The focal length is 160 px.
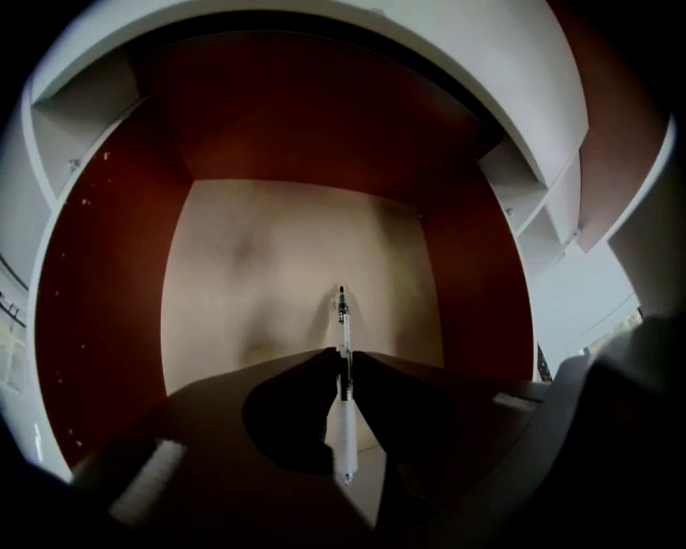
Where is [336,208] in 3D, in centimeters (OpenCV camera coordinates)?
(-0.7, -6.9, 16.8)

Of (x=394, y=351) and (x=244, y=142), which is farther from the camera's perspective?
(x=394, y=351)

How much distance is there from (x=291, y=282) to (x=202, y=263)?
0.268 ft

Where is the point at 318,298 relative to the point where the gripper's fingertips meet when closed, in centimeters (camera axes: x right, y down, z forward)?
(-2.9, -3.0, 2.9)

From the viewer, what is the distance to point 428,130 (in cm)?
10.6

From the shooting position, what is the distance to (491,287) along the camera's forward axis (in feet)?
0.385

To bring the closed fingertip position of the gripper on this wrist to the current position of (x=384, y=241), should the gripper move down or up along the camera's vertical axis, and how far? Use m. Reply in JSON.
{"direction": "up", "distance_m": 0.088}

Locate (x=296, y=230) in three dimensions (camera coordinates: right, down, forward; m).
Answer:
(-0.044, -0.040, 0.149)

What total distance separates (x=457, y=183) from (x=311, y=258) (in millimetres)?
177

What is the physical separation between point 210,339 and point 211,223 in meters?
0.103

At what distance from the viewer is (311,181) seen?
0.523 feet

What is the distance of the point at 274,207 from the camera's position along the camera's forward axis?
0.147 m

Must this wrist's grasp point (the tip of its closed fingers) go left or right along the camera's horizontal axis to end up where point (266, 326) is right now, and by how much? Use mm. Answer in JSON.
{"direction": "left", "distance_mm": 69}

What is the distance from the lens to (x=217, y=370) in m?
0.098

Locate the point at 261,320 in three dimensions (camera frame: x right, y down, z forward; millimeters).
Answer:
(-66, 39, 120)

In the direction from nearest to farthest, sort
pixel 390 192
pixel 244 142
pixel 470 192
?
pixel 244 142, pixel 470 192, pixel 390 192

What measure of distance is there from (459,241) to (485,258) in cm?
3.5

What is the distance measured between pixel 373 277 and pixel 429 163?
137mm

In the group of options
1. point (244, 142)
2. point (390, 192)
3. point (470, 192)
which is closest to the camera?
point (244, 142)

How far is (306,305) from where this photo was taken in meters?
0.134

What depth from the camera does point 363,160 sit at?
0.139 meters

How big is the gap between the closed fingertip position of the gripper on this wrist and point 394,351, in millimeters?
63

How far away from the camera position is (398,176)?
0.160 meters

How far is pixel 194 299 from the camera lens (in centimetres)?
10.6

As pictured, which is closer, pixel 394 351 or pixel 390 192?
pixel 394 351

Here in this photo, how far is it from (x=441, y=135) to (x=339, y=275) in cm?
16.5

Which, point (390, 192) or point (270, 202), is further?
point (390, 192)
